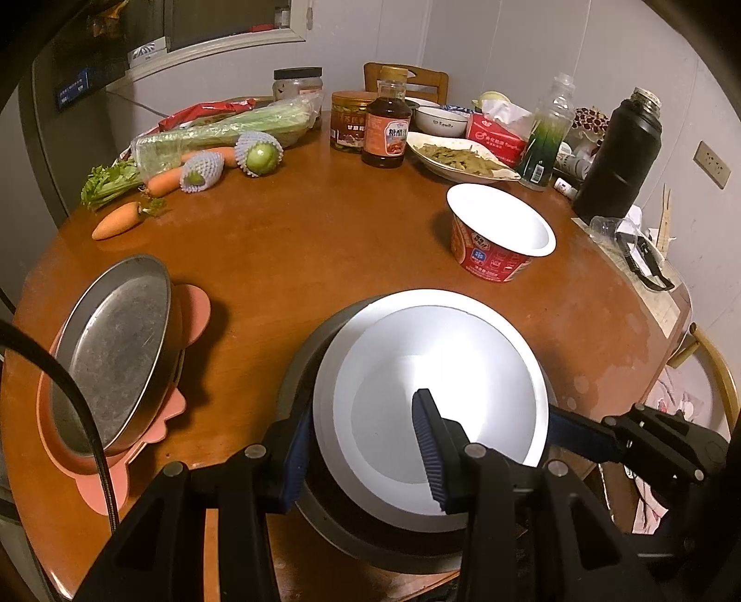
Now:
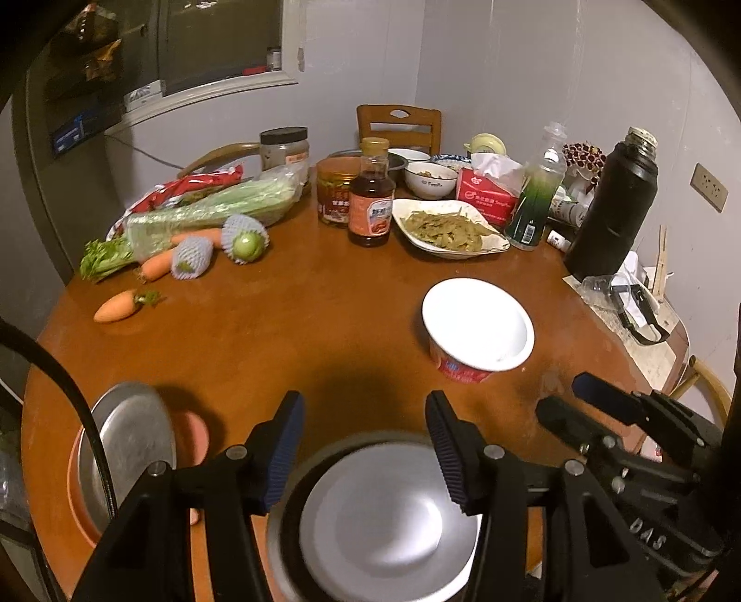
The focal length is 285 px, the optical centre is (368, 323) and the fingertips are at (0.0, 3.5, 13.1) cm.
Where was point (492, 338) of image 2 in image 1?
[516, 234]
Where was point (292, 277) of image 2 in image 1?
[306, 190]
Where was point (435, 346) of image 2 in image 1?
[459, 239]
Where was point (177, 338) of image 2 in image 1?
[182, 240]
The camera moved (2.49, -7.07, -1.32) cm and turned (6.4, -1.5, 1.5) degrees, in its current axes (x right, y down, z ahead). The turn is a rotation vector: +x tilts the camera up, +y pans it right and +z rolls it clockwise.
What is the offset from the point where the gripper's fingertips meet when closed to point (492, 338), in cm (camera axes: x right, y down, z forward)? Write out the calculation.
Match in image 1: (516, 234)
Lens distortion: too large to triangulate
Depth: about 26.5 cm
Right of the camera: about 12.5 cm
Down from the camera: about 1.4 cm
Offset = (right, down, depth) - fingertips = (12.5, 1.4, 26.5) - (0.0, 3.5, 13.1) = (12.5, -2.1, 13.4) cm
Is that point where the fingertips would close? no
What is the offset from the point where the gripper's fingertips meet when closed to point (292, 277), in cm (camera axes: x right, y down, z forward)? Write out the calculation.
Match in image 1: (306, 190)
Lens distortion: too large to triangulate
Depth: about 34.5 cm
Right of the camera: about -9.5 cm
Down from the camera: about -5.8 cm
Offset = (right, down, depth) - fingertips = (-9.5, -5.8, 34.5) - (0.0, 3.5, 13.1) = (-9.5, -9.3, 21.4) cm
Is that point where the fingertips would close? no
